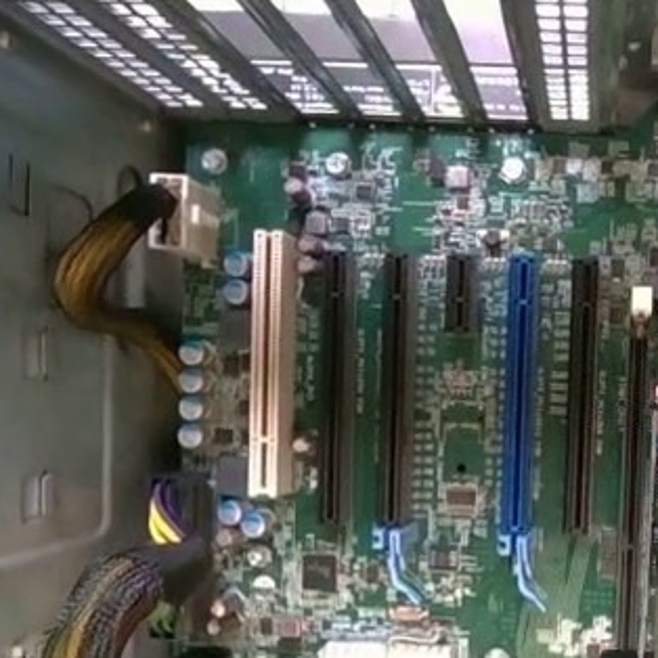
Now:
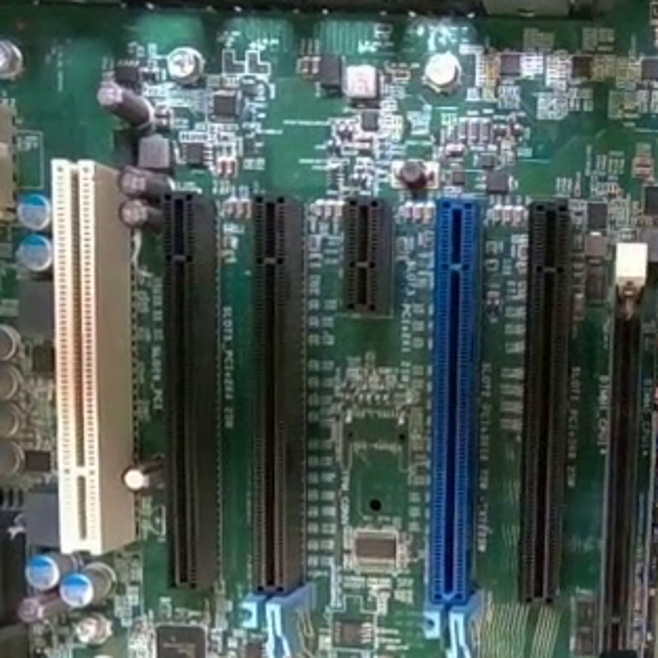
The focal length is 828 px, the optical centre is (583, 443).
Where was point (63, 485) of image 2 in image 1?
[252, 449]
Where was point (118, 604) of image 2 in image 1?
[276, 538]
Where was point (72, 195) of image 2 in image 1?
[266, 253]
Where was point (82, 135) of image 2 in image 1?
[265, 211]
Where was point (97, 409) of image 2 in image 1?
[277, 398]
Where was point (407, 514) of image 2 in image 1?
[484, 473]
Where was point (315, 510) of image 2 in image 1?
[419, 470]
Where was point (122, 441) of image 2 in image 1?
[289, 420]
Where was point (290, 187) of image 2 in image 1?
[408, 247]
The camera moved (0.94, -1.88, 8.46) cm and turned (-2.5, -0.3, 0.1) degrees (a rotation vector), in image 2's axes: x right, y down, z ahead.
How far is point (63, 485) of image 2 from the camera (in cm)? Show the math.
Same point in image 1: (252, 449)
Lens distortion: small
With the camera's turn undone = (252, 449) rotated by (2.5, 0.3, -0.1) degrees = (257, 413)
Shift in x = 257 − 63 = 194 px
Pixels from centre = 257 − 583 = -326 px
Depth = (focal length × move right − pixels from centre × move ahead) / shift = (828 × 0.94 − (-326) × 8.46) / 194 = (778.32 − (-2757.96)) / 194 = 3536.28 / 194 = 18.2 cm
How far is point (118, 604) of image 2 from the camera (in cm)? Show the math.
Same point in image 1: (276, 538)
Lens distortion: small
With the camera's turn undone = (276, 538) rotated by (2.5, 0.3, -0.1) degrees = (282, 502)
Shift in x = 282 − 118 = 164 px
Pixels from centre = 282 − 583 = -301 px
Depth = (focal length × move right − pixels from centre × move ahead) / shift = (828 × 0.94 − (-301) × 8.46) / 164 = (778.32 − (-2546.46)) / 164 = 3324.78 / 164 = 20.3 cm
